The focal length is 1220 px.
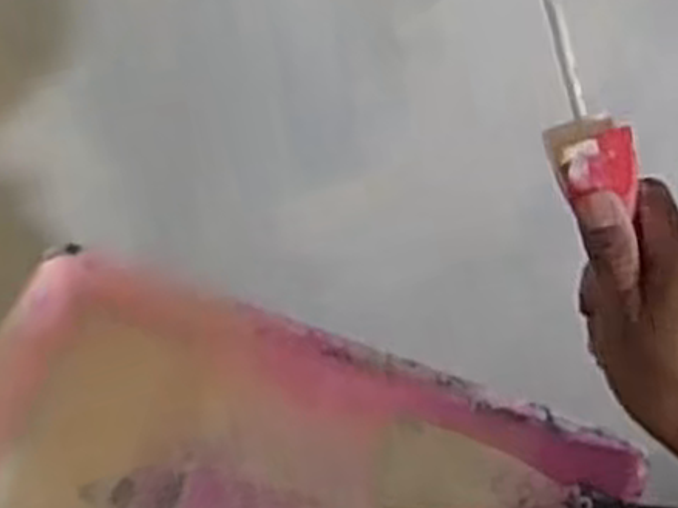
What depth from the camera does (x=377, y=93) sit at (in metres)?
0.97

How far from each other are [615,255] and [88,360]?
1.154ft

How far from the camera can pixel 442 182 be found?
1139 millimetres

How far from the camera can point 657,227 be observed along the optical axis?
51.0 cm

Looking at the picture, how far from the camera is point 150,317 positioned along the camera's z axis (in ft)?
2.35

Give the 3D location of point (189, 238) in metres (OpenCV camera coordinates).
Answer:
(-0.119, -0.013, 0.983)

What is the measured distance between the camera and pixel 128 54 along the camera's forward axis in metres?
0.82

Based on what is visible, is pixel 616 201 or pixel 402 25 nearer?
pixel 616 201

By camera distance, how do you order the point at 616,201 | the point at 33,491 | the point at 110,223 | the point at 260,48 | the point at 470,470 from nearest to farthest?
the point at 616,201, the point at 470,470, the point at 33,491, the point at 260,48, the point at 110,223

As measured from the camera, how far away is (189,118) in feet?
2.90

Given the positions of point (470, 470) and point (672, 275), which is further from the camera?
point (470, 470)

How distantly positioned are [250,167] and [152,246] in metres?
0.10

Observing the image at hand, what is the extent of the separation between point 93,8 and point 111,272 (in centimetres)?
18.2

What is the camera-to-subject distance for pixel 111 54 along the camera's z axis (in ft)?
2.70

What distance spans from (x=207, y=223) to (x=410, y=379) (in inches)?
14.64

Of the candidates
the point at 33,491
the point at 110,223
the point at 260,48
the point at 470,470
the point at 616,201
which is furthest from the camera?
the point at 110,223

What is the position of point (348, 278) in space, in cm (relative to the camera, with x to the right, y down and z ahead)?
(0.9, 2.4, 118.9)

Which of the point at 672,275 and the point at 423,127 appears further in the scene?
the point at 423,127

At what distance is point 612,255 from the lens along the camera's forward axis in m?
0.50

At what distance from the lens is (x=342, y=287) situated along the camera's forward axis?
119.4cm

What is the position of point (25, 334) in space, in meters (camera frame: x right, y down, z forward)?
(-0.177, 0.045, 0.707)

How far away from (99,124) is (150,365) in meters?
0.22

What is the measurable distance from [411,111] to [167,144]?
0.22 m
